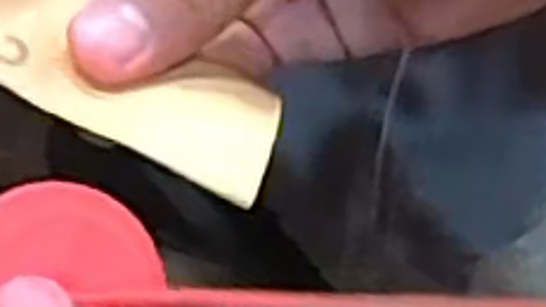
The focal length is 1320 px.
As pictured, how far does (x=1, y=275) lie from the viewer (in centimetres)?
21.2

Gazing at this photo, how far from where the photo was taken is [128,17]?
0.239m

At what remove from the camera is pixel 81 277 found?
0.712 ft

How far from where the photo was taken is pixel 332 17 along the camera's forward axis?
282mm

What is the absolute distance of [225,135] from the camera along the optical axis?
0.242m

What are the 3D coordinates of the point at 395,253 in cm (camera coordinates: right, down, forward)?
(6.0, 4.9, 64.9)

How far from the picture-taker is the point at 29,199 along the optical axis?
21.8 cm

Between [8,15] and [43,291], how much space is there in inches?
2.16

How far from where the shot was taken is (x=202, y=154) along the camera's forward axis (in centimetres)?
23.7

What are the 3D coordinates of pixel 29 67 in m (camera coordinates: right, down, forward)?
(-0.043, -0.015, 0.232)

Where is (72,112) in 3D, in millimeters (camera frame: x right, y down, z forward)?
(-35, -7, 231)

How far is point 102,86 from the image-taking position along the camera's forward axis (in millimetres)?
238

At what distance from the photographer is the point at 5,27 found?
0.768ft
